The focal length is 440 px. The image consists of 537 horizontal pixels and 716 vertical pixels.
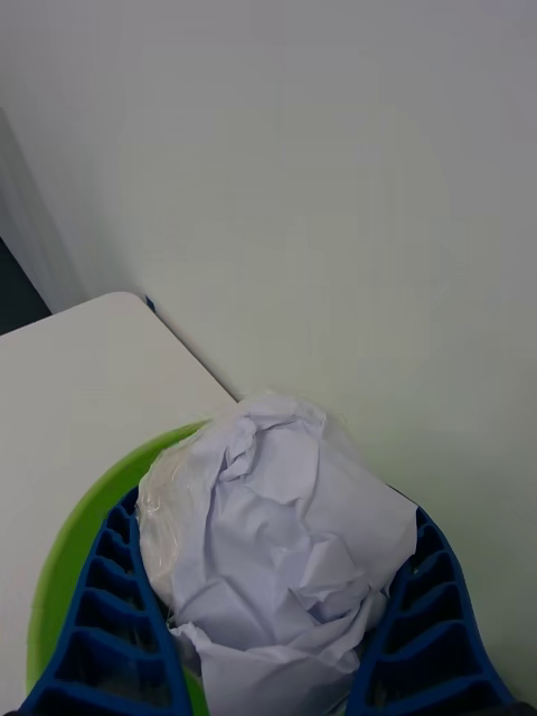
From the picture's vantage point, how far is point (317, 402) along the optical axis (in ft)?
1.30

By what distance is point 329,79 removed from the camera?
239mm

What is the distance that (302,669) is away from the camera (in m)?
0.08

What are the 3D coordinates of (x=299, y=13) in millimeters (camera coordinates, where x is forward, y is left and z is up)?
(236, -19, 189)

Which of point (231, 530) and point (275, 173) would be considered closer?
point (231, 530)

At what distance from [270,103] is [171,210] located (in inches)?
8.15

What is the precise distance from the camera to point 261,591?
0.287 feet

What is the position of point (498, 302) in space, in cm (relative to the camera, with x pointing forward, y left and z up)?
(21.8, -11.7, 2.9)

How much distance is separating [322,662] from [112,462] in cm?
42.0

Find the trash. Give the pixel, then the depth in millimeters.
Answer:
(284, 538), 91 millimeters

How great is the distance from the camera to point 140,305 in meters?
0.64

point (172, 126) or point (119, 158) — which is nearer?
point (172, 126)

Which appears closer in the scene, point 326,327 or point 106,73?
point 326,327

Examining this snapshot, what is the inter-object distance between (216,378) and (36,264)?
123.5 cm

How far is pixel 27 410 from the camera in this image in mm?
508

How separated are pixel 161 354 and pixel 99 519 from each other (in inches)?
14.81

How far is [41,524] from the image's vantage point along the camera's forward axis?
16.37 inches

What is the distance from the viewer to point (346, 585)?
0.291ft
